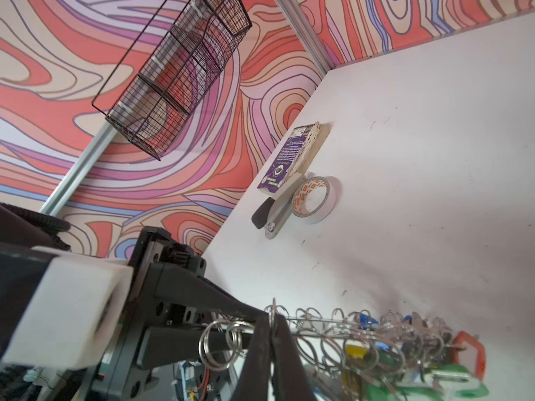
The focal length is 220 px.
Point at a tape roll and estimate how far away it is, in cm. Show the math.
Location: (315, 195)
Edge pixels: (297, 216), (330, 184)
Size in pixels = sqrt((330 - 297)**2 + (216 - 184)**2) = 46 px
True size ~ 8.5 cm
Depth = focal length * true size / size in pixels = 220 * 8.5 / 46 = 40.7 cm
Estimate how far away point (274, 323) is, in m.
0.085
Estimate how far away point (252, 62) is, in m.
0.664
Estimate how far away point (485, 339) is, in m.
0.207
